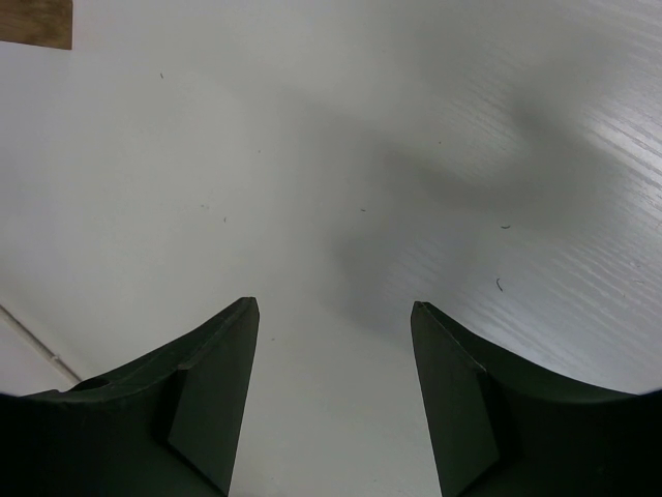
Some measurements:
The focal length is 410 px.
the surface at 63,172 depth from viewpoint:
303 mm
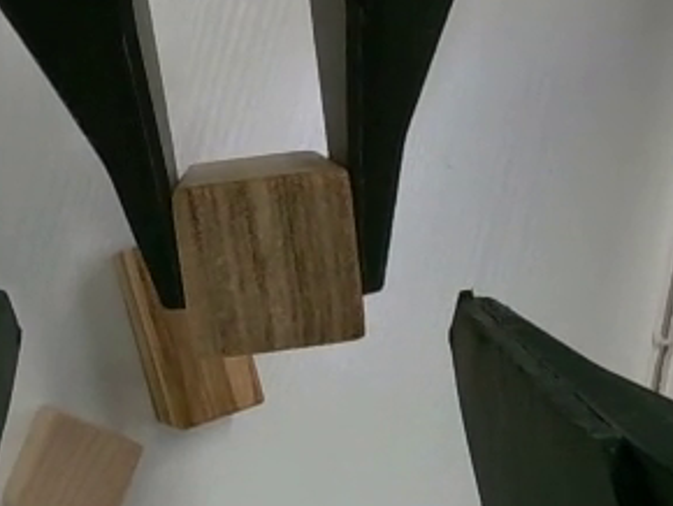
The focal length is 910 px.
the surface at 175,479 depth from viewpoint:
309 mm
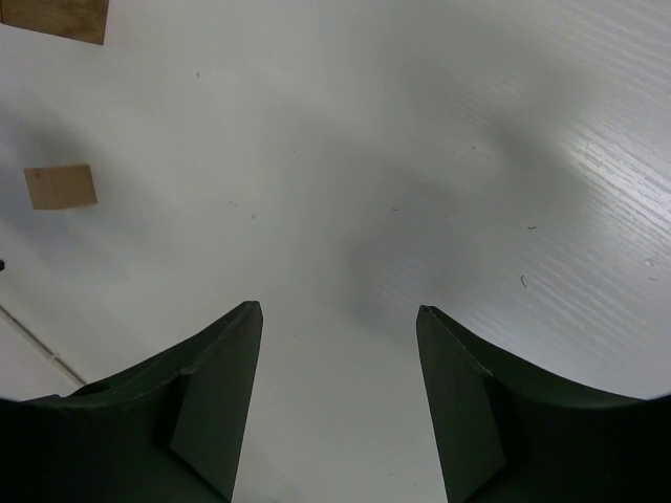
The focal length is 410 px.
the surface at 197,425 depth from viewpoint:
86 mm
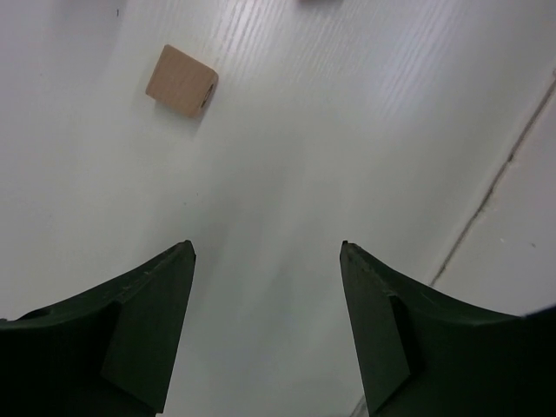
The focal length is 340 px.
the surface at 276,376 depth from viewpoint:
292 mm
